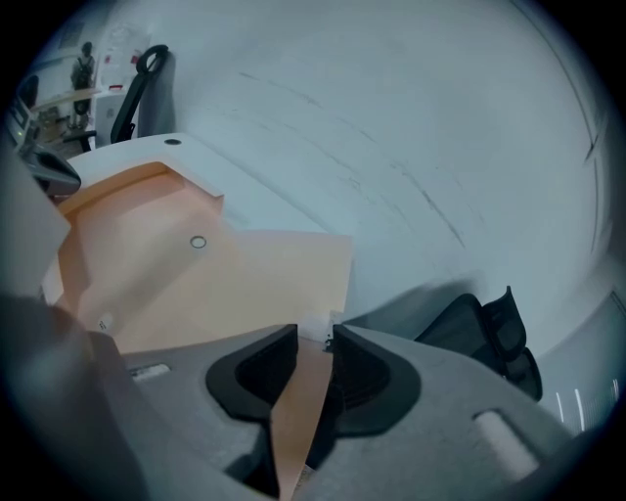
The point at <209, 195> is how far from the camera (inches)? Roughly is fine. 10
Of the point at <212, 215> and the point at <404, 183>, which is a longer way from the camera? point at <404, 183>
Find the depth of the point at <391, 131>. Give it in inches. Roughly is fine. 12
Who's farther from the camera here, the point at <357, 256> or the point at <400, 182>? point at <357, 256>
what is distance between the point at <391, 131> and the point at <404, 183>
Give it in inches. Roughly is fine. 6
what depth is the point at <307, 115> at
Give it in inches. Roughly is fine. 13
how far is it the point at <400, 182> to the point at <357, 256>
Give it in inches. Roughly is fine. 11
